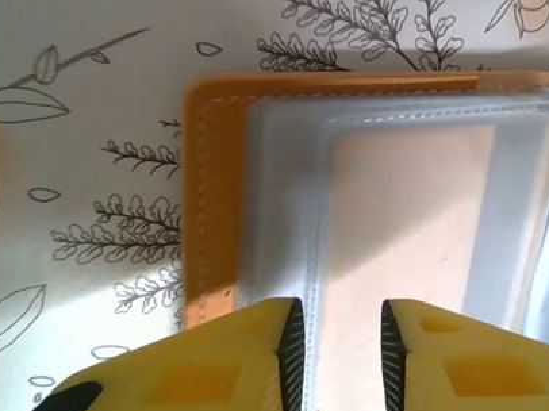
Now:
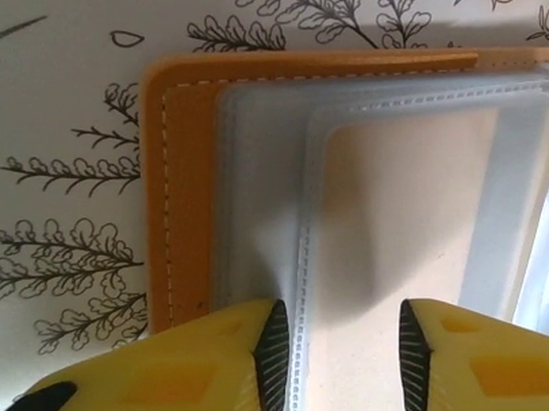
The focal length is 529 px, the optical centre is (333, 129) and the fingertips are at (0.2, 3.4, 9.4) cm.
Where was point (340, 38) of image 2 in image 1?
[383, 57]
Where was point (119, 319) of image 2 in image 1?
[182, 290]
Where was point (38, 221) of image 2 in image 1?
[126, 196]
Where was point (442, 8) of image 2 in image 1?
[474, 35]
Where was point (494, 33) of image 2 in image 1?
[520, 58]
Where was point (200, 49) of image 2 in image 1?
[266, 60]
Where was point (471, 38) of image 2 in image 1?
[499, 62]
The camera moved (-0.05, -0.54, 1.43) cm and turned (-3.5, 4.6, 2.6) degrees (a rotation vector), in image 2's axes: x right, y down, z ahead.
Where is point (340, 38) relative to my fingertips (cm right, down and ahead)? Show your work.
Same point in image 1: (383, 57)
Lens distortion: small
With the camera's turn undone = (383, 57) rotated by (3.5, -4.6, -2.6) degrees = (337, 23)
Disparity in y = 23 - 38 = -15 px
Pixels from centre = 23 - 129 = -106 px
Depth = (focal length * move down - pixels from centre * move ahead) / disparity = (529 * (-0.54) - (-106) * 1.43) / (-15) = (-285.66 - (-151.58)) / (-15) = -134.08 / (-15) = 8.9 cm
Right of the camera = (x - centre x) * depth / focal length = (340 - 333) * 8.9 / 529 = 0.1 cm
Down from the camera = (y - centre y) * depth / focal length = (38 - 129) * 8.9 / 529 = -1.5 cm
From the fingertips = (right, down, depth) - fingertips = (0.1, -1.5, 8.9) - (0.2, 3.4, 9.4) = (-0.1, -4.9, -0.5) cm
Between the fingers? no
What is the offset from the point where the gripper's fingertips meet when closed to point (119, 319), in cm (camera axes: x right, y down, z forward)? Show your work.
Same point in image 1: (182, 290)
Lens distortion: small
With the camera's turn undone = (182, 290) rotated by (3.5, -4.6, -2.6) degrees = (145, 267)
Disparity in y = 267 - 319 = -52 px
Pixels from centre = 267 - 129 = 138 px
Depth = (focal length * move down - pixels from centre * move ahead) / disparity = (529 * (-0.54) - 138 * 1.43) / (-52) = (-285.66 - 197.34) / (-52) = -483 / (-52) = 9.3 cm
Right of the camera = (x - centre x) * depth / focal length = (119 - 333) * 9.3 / 529 = -3.8 cm
Down from the camera = (y - centre y) * depth / focal length = (319 - 129) * 9.3 / 529 = 3.3 cm
From the fingertips = (right, down, depth) - fingertips = (-3.8, 3.3, 9.3) - (0.2, 3.4, 9.4) = (-4.0, -0.1, -0.1) cm
Between the fingers? maybe
